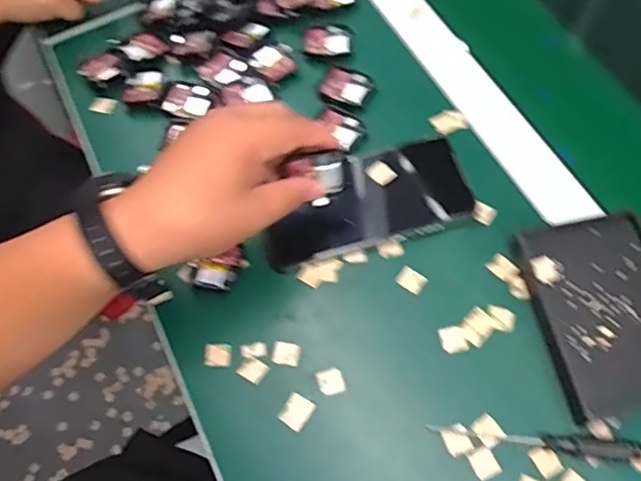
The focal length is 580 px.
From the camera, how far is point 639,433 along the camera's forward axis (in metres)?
0.379

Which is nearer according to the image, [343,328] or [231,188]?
[231,188]

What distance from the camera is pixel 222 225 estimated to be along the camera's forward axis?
1.167 feet

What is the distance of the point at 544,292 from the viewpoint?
41.0 cm

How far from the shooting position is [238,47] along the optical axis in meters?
0.535

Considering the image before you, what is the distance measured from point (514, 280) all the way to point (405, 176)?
0.114 meters

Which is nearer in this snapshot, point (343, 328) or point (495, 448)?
point (495, 448)

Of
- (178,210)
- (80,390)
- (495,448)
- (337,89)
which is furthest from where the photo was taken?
(80,390)

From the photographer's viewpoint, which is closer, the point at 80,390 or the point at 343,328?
the point at 343,328

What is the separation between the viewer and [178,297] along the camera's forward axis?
441 millimetres

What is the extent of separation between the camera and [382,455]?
38.8cm

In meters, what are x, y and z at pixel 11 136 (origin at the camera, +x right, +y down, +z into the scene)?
(-0.428, -0.143, 0.806)

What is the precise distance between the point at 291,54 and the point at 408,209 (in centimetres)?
18.9

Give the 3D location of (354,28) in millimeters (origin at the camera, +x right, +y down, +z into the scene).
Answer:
(31, -196, 539)

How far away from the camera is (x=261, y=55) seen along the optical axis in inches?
20.82

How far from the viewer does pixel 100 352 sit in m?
1.177

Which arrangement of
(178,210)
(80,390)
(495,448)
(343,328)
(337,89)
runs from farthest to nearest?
(80,390) → (337,89) → (343,328) → (495,448) → (178,210)

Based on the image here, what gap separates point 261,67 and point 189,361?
268 millimetres

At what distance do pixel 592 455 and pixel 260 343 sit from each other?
0.758 feet

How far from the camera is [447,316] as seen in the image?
42.3 centimetres

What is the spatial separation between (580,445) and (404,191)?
0.703 feet

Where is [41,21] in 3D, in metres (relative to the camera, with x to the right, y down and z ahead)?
(-0.265, -0.208, 0.554)

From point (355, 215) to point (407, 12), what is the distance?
0.223m
